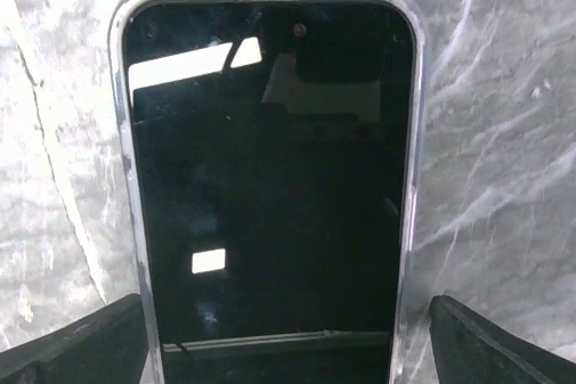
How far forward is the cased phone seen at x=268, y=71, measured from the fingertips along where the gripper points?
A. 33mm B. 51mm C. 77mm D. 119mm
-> A
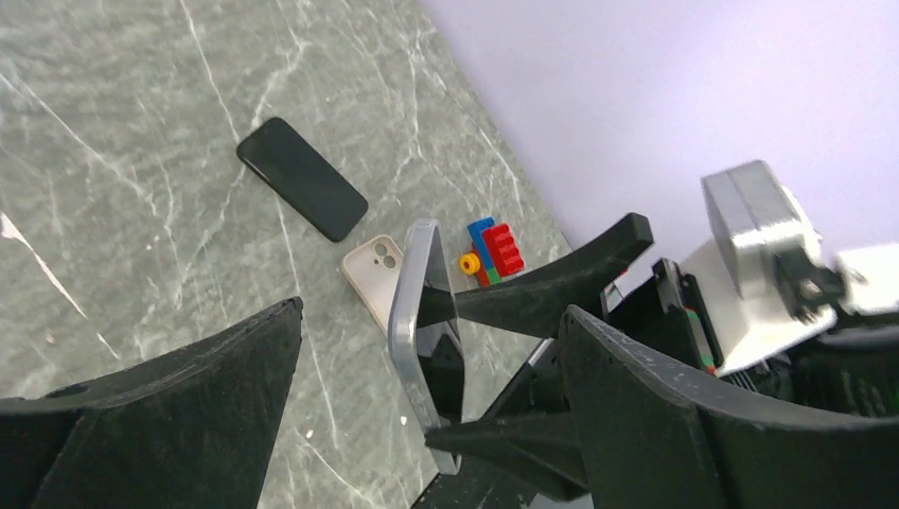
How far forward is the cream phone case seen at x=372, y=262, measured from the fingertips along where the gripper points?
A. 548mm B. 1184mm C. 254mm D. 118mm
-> C
